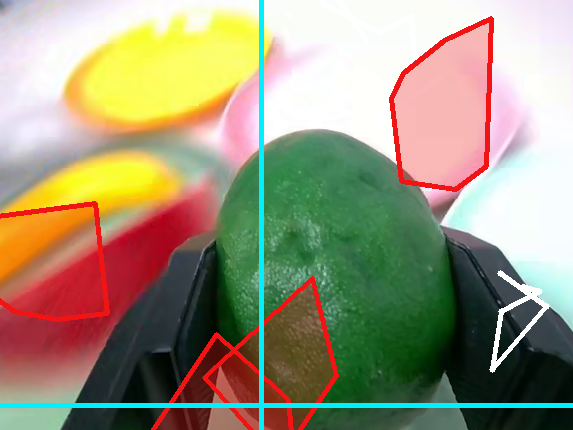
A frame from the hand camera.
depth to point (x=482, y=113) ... 25.3 cm
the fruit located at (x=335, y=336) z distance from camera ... 6.5 cm
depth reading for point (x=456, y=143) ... 23.9 cm
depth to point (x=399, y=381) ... 6.7 cm
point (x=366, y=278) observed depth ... 6.7 cm
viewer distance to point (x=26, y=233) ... 23.8 cm
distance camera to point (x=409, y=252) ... 7.1 cm
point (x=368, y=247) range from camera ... 6.9 cm
